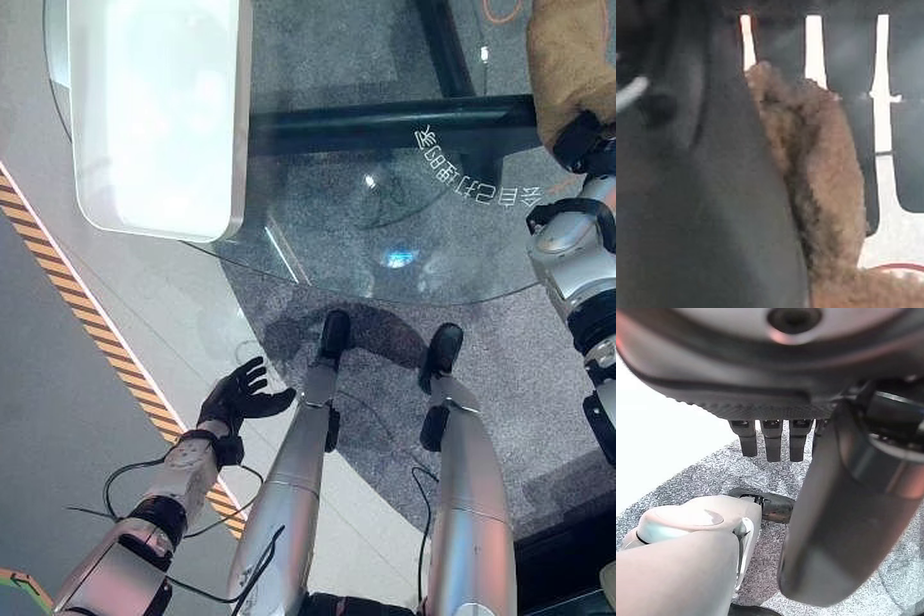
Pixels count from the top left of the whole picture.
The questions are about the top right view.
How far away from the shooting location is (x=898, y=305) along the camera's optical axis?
108mm

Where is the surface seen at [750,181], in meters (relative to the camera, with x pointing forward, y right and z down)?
(0.069, -0.003, 0.004)

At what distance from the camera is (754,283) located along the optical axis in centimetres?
7.4

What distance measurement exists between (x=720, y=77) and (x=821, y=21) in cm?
4.9

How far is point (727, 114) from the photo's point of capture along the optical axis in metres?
0.062

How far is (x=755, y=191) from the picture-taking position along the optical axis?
7.1 cm

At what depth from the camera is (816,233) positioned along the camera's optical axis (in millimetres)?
94

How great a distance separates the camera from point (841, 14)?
68 millimetres

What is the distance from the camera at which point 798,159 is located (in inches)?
3.66

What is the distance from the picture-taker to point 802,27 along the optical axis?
101mm

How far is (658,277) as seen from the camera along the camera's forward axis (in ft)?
0.224

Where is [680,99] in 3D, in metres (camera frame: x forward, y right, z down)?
(0.055, -0.011, -0.007)

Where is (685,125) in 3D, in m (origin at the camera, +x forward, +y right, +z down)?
(0.056, -0.010, -0.004)
